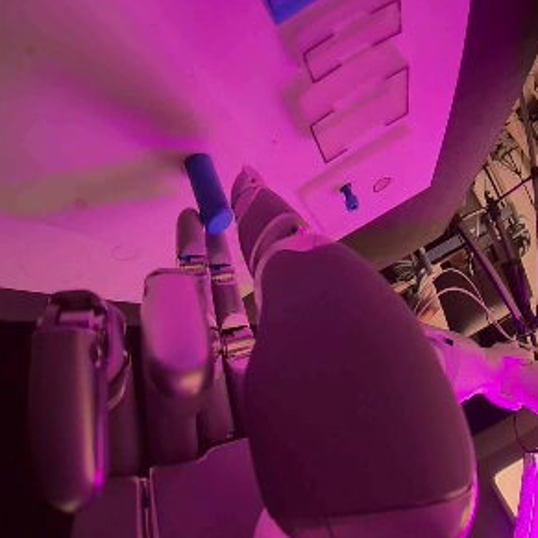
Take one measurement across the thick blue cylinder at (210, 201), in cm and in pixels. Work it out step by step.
True span ≈ 4.4 cm
Endpoints: (193, 156), (222, 232)
Span in pixels = sqrt((222 - 193)^2 + (232 - 156)^2) = 81 px
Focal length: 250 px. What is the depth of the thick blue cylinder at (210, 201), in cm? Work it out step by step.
Depth = focal length * true span / span in pixels = 250 * 4.4 / 81 = 13.6 cm
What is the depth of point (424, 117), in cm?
18.0
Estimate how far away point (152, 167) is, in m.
0.137
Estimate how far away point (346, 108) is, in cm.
13.4
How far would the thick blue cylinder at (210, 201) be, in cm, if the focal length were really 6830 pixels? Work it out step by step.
Depth = focal length * true span / span in pixels = 6830 * 4.4 / 81 = 371.0 cm
